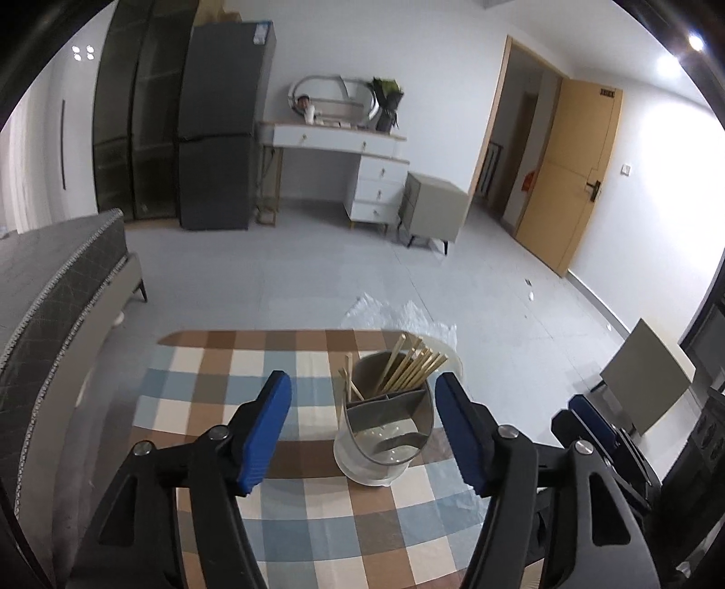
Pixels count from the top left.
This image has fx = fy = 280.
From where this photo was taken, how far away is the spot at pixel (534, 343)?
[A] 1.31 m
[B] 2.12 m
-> A
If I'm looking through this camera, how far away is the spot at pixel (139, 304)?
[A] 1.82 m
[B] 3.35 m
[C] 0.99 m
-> C
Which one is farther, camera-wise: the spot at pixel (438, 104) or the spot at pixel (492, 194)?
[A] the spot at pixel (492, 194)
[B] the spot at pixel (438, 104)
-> A
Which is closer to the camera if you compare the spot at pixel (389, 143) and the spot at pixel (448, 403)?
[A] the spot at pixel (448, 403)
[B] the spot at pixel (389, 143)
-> A
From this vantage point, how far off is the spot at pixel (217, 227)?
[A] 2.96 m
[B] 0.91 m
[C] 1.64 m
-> C
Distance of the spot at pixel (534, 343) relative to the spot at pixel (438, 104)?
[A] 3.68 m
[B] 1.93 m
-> B
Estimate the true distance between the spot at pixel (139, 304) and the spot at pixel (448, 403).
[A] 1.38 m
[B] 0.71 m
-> A
